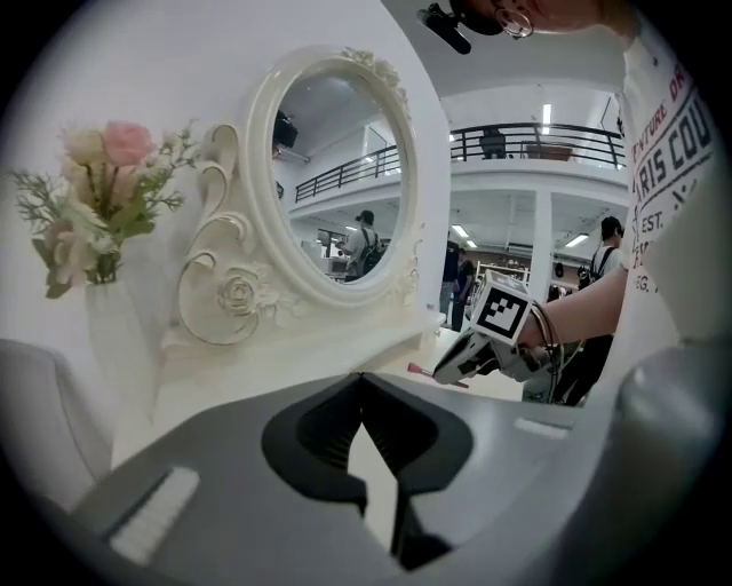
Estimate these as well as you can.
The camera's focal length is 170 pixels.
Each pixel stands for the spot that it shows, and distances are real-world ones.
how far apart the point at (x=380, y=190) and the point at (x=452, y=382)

363.8 cm

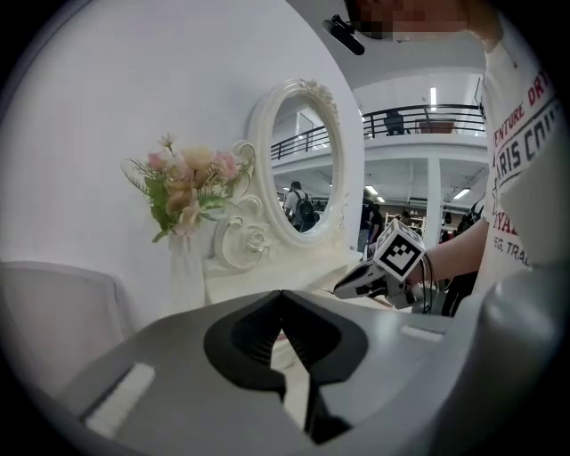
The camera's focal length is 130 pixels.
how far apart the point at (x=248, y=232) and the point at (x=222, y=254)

8.0 cm

